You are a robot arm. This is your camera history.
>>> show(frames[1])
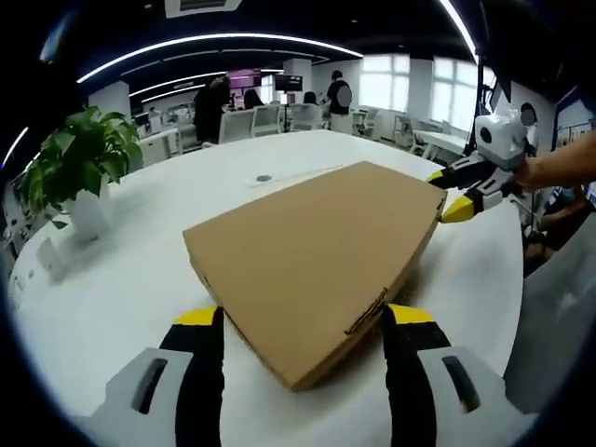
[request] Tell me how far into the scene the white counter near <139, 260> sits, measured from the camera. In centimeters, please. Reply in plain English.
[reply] That's 23.6 centimetres.
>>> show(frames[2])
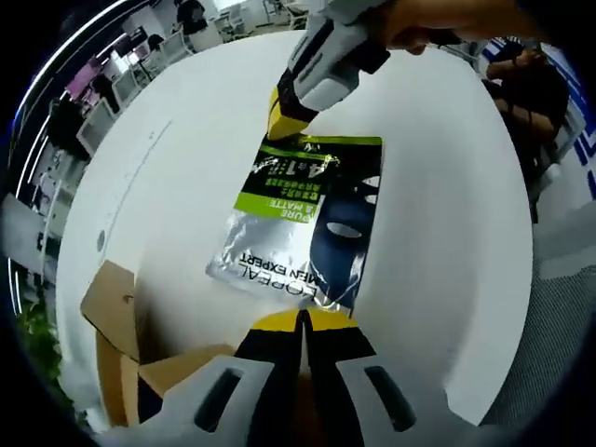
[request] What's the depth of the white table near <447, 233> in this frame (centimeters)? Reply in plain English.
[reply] 13.2 centimetres or so.
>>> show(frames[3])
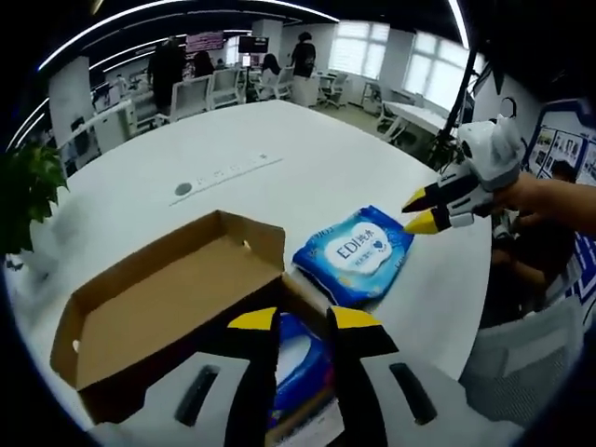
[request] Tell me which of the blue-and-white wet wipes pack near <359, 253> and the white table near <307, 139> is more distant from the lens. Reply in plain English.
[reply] The white table is the farther one.
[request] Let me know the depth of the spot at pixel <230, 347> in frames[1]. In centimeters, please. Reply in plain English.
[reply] Looks like 15.4 centimetres.
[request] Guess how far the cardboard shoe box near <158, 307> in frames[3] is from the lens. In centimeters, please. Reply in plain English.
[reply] About 14.3 centimetres from the camera.
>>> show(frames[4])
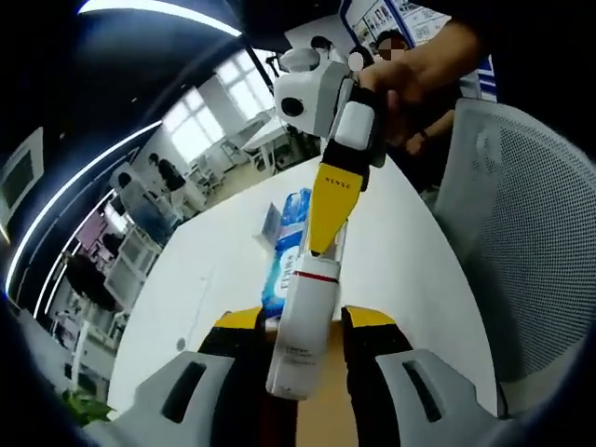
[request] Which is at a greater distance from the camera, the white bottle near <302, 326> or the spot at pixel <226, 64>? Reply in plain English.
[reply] The spot at pixel <226, 64> is the more distant one.
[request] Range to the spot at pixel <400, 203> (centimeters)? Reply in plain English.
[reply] Around 37.4 centimetres.
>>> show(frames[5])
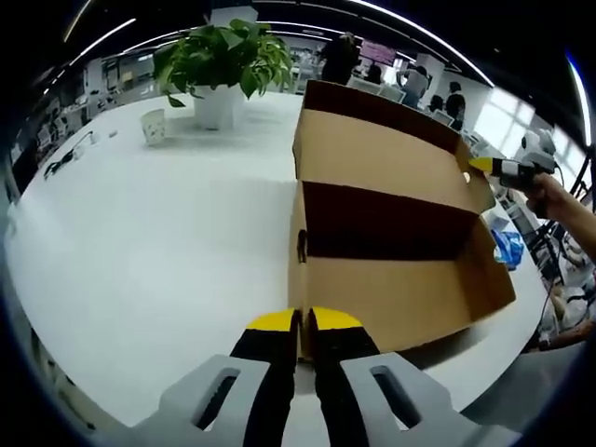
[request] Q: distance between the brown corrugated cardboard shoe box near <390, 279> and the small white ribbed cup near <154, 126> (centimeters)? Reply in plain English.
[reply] About 56.1 centimetres apart.
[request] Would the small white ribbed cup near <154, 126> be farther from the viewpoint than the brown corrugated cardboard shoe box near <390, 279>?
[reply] yes
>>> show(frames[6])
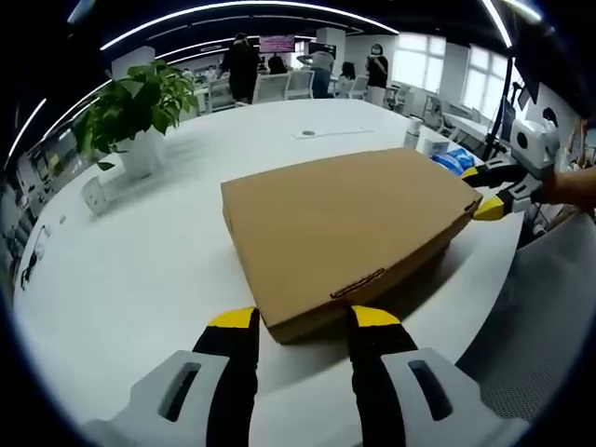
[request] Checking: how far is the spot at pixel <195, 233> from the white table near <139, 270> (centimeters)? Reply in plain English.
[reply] It's about 11.0 centimetres.
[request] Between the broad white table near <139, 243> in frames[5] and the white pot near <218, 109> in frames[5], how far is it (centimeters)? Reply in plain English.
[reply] Roughly 36.4 centimetres.
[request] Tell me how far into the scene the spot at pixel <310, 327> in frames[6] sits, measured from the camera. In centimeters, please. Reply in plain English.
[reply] Roughly 11.0 centimetres from the viewpoint.
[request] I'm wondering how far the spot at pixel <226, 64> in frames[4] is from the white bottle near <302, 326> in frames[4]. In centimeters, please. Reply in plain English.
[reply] About 554.5 centimetres apart.
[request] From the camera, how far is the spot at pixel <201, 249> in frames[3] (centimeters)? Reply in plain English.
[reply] The depth is 24.8 centimetres.
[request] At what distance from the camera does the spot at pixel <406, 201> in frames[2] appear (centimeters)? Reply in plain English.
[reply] Around 14.7 centimetres.
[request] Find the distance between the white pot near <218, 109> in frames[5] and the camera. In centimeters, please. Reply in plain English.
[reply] Maybe 39.4 centimetres.
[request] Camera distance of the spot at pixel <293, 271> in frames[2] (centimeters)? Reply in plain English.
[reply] Roughly 14.0 centimetres from the viewpoint.
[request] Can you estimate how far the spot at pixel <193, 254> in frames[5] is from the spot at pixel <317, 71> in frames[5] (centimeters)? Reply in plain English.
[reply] It's about 312.6 centimetres.
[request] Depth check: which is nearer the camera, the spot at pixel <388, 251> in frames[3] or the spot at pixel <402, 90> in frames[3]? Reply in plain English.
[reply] That's the spot at pixel <388, 251> in frames[3].
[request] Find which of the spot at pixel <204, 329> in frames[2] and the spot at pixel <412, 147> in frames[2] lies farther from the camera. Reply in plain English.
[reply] I'd go with the spot at pixel <412, 147> in frames[2].
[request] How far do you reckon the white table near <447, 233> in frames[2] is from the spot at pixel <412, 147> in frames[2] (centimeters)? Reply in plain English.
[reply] I get 9.0 centimetres.
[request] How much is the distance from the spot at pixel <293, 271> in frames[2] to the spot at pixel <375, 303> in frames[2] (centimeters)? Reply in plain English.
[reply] Straight line: 6.4 centimetres.
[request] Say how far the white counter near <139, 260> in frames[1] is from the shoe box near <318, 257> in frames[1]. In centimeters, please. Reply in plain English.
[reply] Straight line: 30.6 centimetres.
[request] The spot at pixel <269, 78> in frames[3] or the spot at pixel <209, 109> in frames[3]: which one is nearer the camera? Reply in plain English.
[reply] The spot at pixel <209, 109> in frames[3].
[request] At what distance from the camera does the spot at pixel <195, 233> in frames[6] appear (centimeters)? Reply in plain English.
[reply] About 26.1 centimetres.
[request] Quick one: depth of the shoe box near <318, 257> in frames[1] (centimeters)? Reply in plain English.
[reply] Roughly 12.8 centimetres.
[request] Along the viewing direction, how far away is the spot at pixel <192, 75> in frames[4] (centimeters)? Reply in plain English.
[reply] It's 327.4 centimetres away.
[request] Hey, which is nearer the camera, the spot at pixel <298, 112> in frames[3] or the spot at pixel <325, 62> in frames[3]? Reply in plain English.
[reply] The spot at pixel <298, 112> in frames[3].
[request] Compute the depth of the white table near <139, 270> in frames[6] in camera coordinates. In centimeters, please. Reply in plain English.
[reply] Depth: 20.5 centimetres.
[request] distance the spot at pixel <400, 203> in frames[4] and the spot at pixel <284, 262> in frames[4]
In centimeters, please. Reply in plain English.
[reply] Best guess: 26.4 centimetres.
